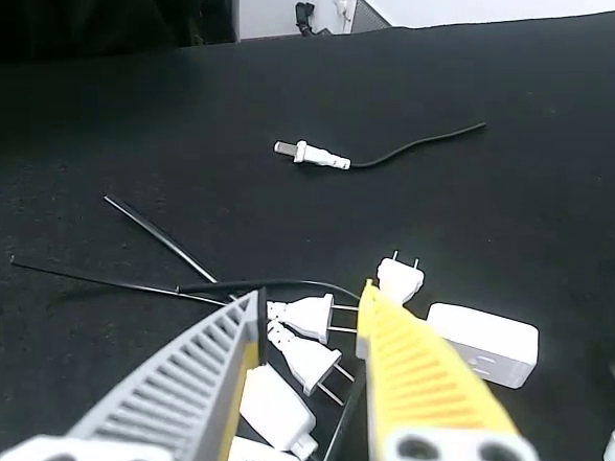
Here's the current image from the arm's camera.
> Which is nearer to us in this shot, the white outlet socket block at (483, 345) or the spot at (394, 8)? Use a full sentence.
In the comparison between the white outlet socket block at (483, 345) and the spot at (394, 8), the closer to the camera is the white outlet socket block at (483, 345).
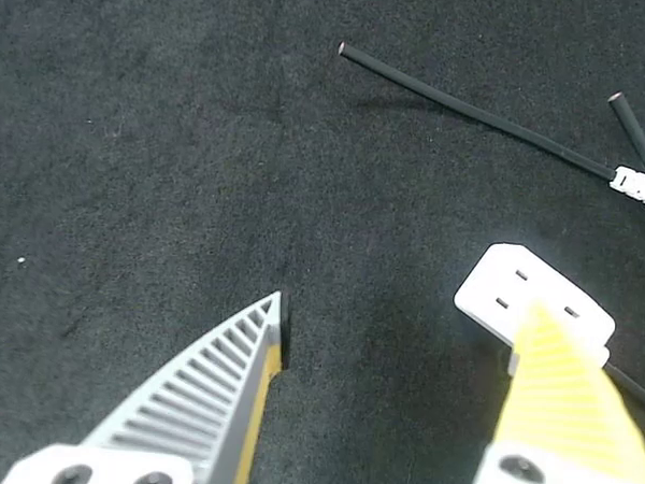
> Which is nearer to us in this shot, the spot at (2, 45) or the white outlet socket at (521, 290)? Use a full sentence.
In the comparison between the spot at (2, 45) and the white outlet socket at (521, 290), the closer to the camera is the white outlet socket at (521, 290).
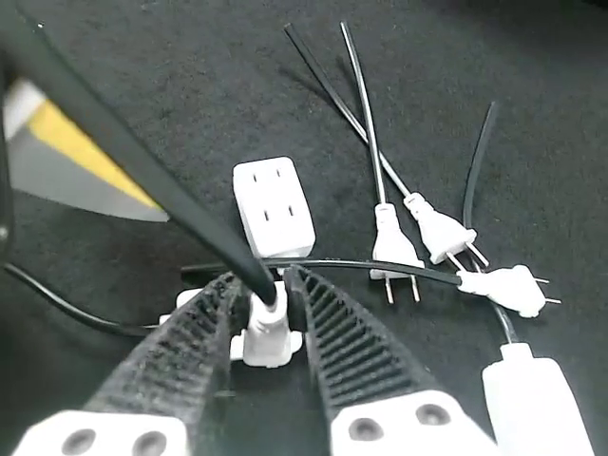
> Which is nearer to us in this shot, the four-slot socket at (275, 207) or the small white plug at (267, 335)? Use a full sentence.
In the comparison between the four-slot socket at (275, 207) and the small white plug at (267, 335), the closer to the camera is the small white plug.
